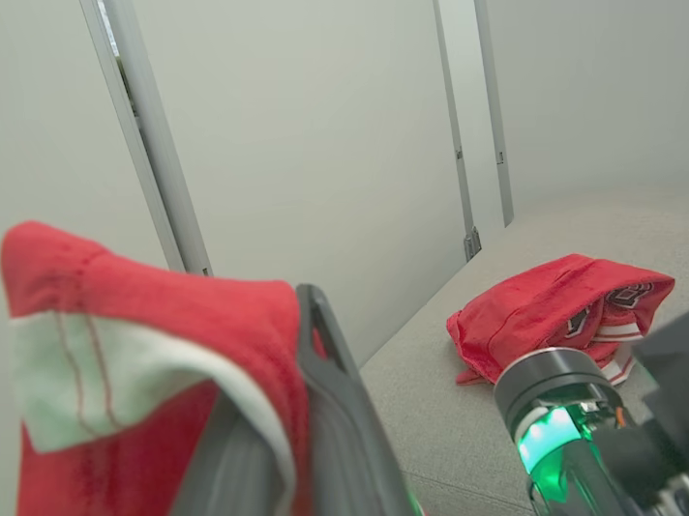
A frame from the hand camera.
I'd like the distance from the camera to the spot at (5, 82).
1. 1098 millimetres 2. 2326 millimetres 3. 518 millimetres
3
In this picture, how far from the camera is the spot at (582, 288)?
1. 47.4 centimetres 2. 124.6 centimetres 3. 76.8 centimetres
1
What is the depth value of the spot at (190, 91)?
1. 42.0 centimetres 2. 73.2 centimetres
2
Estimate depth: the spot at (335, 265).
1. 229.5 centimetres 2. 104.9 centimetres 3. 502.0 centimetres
2
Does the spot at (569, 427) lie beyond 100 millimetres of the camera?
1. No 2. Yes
2
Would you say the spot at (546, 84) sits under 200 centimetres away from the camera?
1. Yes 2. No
1
